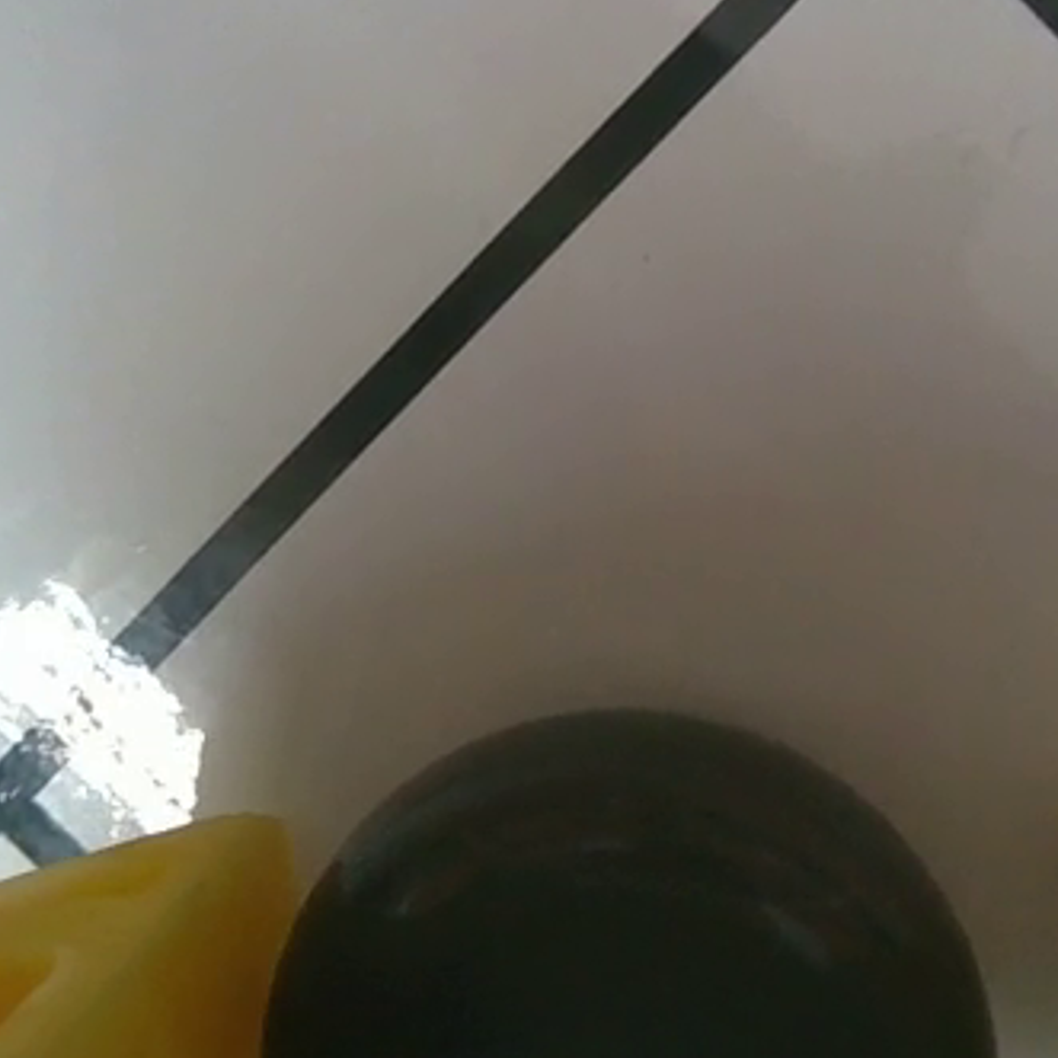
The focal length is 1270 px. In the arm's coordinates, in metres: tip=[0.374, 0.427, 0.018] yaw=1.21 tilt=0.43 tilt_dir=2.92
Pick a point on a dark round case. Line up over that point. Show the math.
Dark round case: at (628, 957)
Spot straight below the gripper: (704, 875)
Gap right in the image ≈ -0.004 m
Gap up in the image ≈ 0.002 m
Image right, in the arm's axes = (cos(yaw), sin(yaw)) = (cos(1.21), sin(1.21)) = (0.353, 0.936)
Image up, in the arm's axes = (-sin(yaw), cos(yaw)) = (-0.936, 0.353)
Move = gap right × image right + gap up × image up = -0.004 × (0.353, 0.936) + 0.002 × (-0.936, 0.353) = (-0.003, -0.003) m
New position = tip + move = (0.374, 0.427) + (-0.003, -0.003) = (0.371, 0.424) m
Distance to move = √((-0.003)² + (-0.003)²) = 0.004 m
Lined up to begin with (within 0.02 m)? 0.004 < 0.02, so yes
